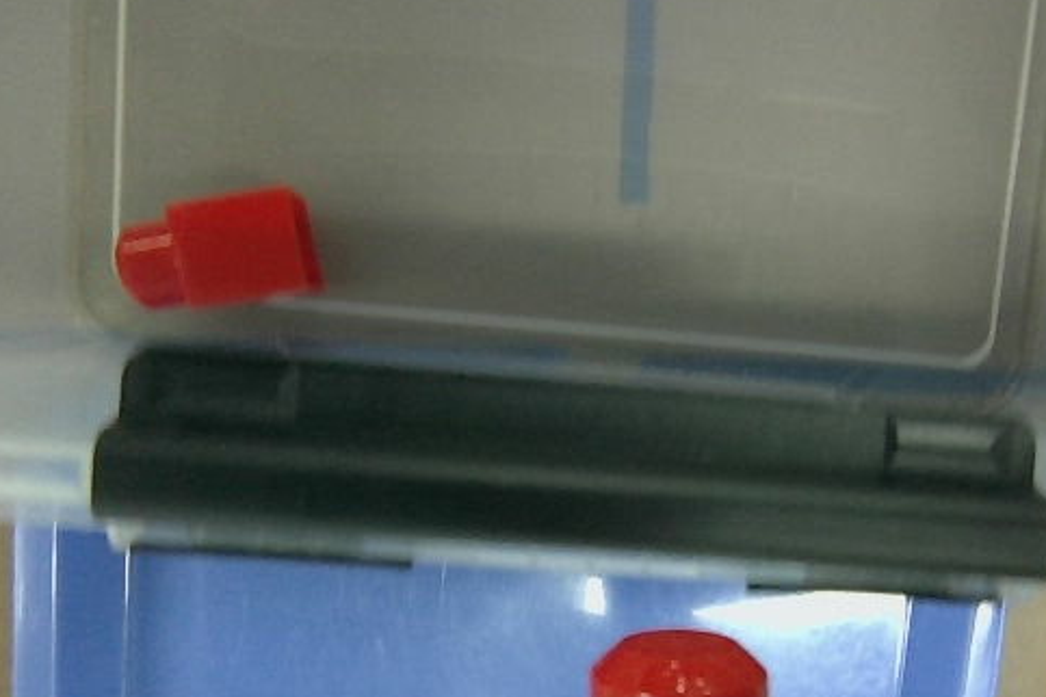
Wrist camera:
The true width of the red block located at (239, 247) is 1.3 inches.
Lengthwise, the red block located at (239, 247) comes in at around 2.3 inches.
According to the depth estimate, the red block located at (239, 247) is 11.8 inches from the camera.
